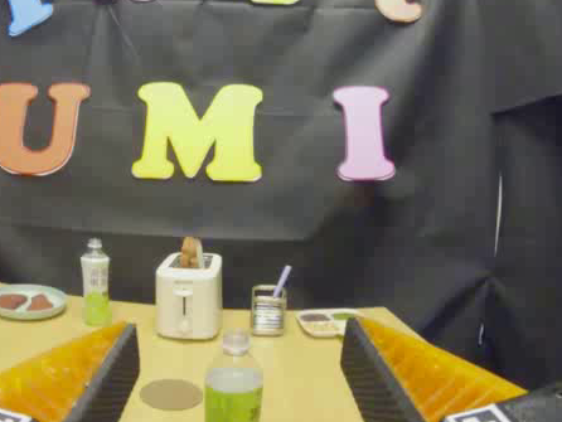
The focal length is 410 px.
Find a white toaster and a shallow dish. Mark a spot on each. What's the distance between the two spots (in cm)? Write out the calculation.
White toaster: pixel (189, 296), depth ≈ 75.9 cm
Shallow dish: pixel (323, 323), depth ≈ 83.4 cm
Gap across the image ≈ 30.4 cm
Depth gap = 83.4 − 75.9 = 7.5 cm
Distance = √(gap across the image² + depth gap²) = √(30.4² + 7.5²) = 31.3 cm
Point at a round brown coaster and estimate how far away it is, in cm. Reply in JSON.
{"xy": [172, 394], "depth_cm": 51.0}
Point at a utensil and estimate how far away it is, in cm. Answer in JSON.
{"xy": [282, 280], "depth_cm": 89.8}
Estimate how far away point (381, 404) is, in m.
0.096
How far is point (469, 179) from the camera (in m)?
1.047
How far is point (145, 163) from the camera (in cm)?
107.3
